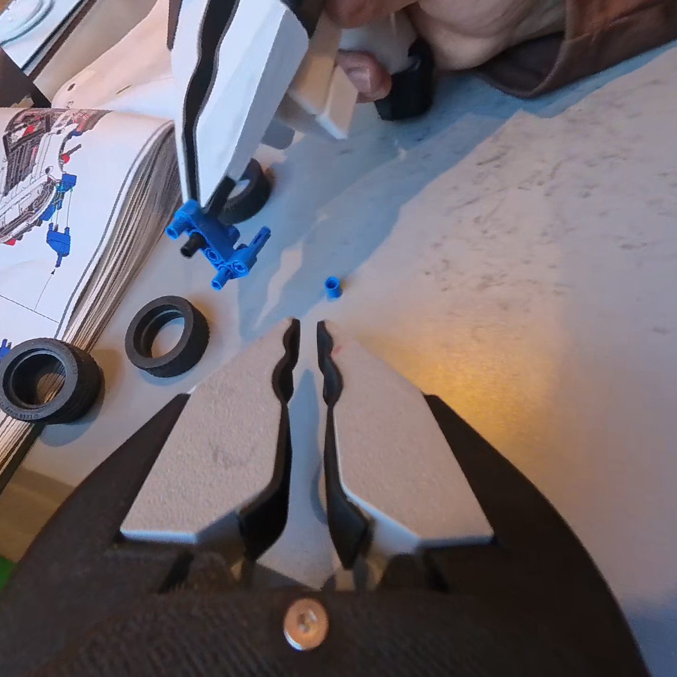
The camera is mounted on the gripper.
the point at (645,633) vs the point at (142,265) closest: the point at (645,633)
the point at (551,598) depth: 5.7 centimeters
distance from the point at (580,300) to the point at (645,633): 11.3 centimeters
